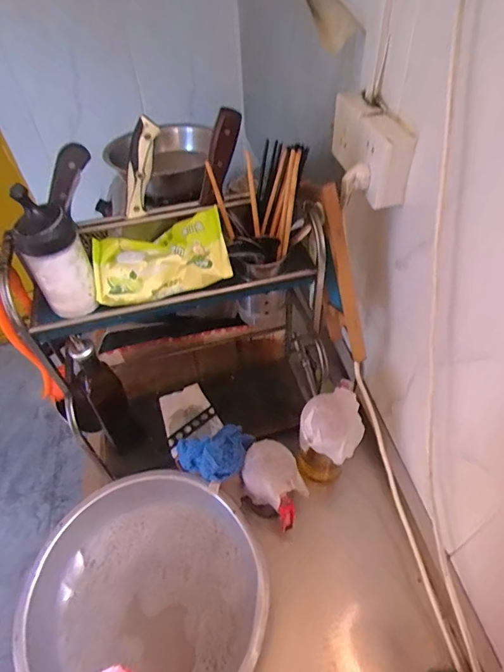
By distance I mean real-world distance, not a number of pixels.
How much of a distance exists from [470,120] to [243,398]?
0.602 meters

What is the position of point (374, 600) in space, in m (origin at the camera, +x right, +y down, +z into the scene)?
(0.192, 0.413, 0.646)

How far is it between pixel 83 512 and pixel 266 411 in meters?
0.365

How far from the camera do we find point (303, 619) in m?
0.650

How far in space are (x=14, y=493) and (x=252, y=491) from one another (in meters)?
1.344

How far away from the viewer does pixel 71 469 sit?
5.399ft

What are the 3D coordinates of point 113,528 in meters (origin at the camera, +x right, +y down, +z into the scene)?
(-0.218, 0.301, 0.647)

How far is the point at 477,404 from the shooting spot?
0.479 m

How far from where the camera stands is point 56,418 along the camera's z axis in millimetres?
1753

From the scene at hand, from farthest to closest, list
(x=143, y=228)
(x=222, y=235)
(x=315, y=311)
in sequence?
(x=315, y=311)
(x=143, y=228)
(x=222, y=235)

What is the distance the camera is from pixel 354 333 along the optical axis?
2.100 feet

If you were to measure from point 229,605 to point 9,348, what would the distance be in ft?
6.586

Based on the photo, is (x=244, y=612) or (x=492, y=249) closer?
(x=492, y=249)

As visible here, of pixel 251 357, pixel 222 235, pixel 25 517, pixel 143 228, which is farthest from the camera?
pixel 25 517

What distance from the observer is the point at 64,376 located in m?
0.629

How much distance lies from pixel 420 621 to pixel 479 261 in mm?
542

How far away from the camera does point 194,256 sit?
520mm

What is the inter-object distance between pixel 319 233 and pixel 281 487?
1.235 feet

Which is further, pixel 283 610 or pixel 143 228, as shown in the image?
pixel 283 610

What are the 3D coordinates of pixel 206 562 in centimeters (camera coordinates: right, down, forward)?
(-6.8, 34.1, 62.3)

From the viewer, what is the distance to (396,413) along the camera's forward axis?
2.284 ft

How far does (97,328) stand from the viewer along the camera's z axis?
54.2cm

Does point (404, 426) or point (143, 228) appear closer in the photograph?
point (143, 228)
